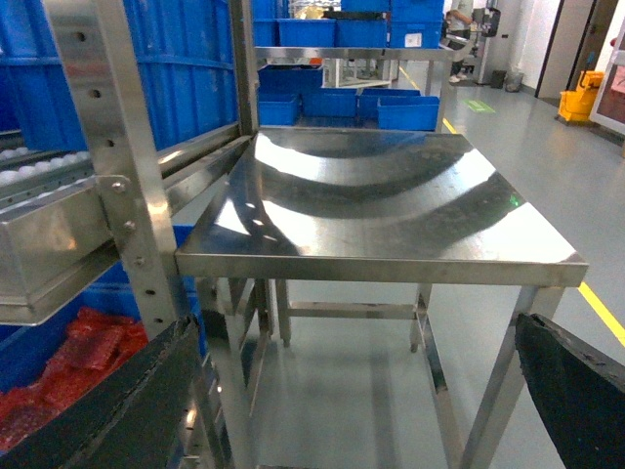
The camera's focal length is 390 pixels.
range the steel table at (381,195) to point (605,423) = 64.1 centimetres
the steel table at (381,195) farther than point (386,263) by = 18.4 centimetres
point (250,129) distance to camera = 103.7 centimetres
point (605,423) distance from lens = 7.3 centimetres
